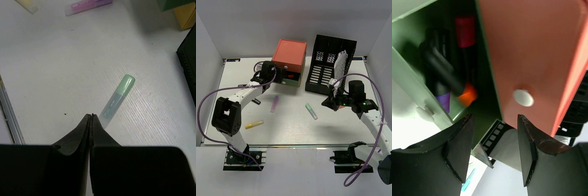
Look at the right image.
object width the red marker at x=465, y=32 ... 2cm.
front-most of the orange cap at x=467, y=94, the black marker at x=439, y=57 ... The black marker.
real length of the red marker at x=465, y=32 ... 8cm.
